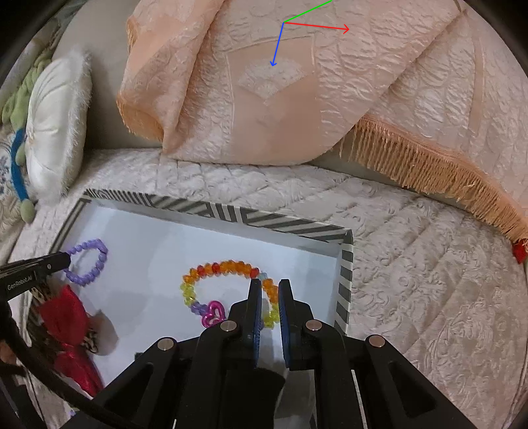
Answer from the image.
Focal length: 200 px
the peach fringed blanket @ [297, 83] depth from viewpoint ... 13.7 cm.
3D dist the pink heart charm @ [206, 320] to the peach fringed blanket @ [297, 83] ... 20.5 cm.
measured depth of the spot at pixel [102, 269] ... 16.9 cm.
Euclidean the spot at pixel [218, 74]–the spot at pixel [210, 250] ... 18.9 cm.
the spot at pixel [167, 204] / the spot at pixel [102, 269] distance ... 11.2 cm.
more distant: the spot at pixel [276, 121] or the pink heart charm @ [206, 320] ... The spot at pixel [276, 121].
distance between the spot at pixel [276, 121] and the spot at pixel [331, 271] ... 14.4 cm.
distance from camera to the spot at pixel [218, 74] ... 16.9 cm.
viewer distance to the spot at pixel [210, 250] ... 17.1 cm.
